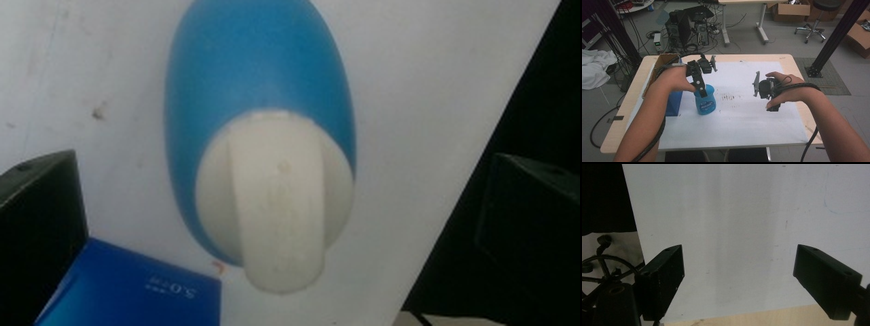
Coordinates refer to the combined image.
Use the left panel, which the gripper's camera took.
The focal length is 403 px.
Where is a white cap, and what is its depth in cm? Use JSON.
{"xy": [274, 207], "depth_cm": 7.6}
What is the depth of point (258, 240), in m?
0.08
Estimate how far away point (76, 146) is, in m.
0.27
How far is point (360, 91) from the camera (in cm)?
26.4
